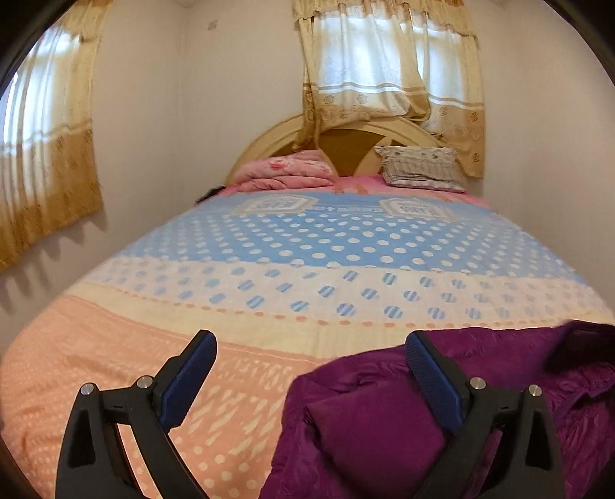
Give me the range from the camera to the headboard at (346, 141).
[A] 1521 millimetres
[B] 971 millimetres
[A] 1521 millimetres
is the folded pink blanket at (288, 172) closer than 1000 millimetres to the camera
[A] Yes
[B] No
[B] No
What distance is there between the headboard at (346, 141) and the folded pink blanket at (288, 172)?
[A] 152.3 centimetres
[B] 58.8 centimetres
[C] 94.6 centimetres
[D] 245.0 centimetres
[B] 58.8 centimetres
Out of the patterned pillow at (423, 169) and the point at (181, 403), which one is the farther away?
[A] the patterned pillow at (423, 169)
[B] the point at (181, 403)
[A] the patterned pillow at (423, 169)
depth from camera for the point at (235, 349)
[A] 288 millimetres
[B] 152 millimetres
[A] 288 millimetres
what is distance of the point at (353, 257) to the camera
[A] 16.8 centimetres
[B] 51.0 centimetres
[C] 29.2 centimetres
[B] 51.0 centimetres
